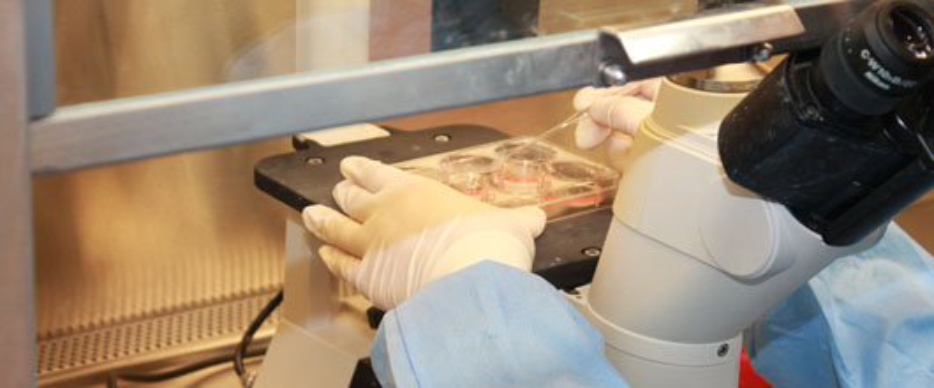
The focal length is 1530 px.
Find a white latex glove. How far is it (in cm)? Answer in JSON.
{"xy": [413, 231], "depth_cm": 86.4}
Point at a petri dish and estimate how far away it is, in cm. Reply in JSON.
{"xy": [584, 173], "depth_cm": 96.4}
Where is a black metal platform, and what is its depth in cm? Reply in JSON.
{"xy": [321, 175], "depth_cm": 94.6}
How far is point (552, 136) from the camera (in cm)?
101.6
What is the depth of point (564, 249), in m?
0.877
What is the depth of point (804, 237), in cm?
72.2
